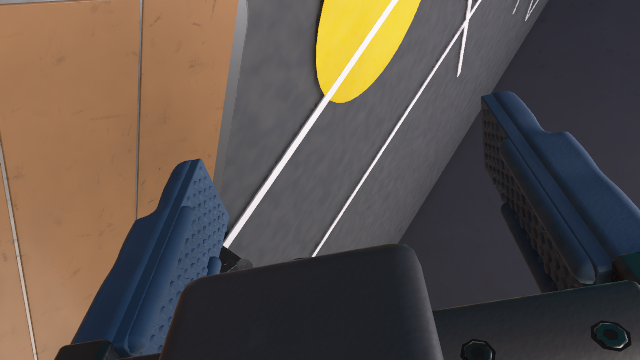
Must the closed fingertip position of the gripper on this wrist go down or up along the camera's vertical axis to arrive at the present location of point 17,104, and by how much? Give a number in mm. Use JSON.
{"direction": "up", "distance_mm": 34}

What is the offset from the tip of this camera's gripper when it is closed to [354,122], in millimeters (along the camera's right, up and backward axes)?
(77, 135, -947)

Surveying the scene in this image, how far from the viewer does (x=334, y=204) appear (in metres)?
1.30

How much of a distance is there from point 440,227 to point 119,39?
2732mm

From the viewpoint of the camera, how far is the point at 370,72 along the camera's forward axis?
3.310 feet

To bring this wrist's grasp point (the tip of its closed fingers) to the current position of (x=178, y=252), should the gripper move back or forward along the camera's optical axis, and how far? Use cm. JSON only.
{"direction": "back", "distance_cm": 3.6}

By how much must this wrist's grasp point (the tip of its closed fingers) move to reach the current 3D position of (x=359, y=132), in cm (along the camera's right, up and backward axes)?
(9.5, 11.7, -101.6)

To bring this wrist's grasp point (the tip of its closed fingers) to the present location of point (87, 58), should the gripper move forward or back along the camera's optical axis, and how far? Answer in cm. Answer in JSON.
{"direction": "forward", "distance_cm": 10.4}

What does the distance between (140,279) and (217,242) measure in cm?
4.5

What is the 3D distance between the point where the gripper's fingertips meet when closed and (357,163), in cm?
114.0

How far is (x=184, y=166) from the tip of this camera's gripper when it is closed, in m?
0.06

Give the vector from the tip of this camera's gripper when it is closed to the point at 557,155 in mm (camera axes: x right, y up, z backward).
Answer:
(49, -1, 49)

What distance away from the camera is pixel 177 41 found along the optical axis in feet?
1.03

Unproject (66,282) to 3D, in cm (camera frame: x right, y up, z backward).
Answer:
(-19.1, -7.7, -33.8)

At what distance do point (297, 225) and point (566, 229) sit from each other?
1.05 meters

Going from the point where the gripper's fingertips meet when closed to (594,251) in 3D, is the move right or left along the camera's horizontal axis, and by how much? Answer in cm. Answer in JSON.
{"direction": "right", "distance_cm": 4.4}

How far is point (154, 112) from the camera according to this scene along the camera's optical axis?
32.8 cm

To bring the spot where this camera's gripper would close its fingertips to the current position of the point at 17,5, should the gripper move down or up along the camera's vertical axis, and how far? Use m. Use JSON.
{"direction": "up", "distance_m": 0.078}

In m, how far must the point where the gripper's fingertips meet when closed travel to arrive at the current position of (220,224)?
0.05

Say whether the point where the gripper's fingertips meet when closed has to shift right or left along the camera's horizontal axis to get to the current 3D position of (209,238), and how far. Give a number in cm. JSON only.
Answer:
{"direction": "left", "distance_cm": 4.5}
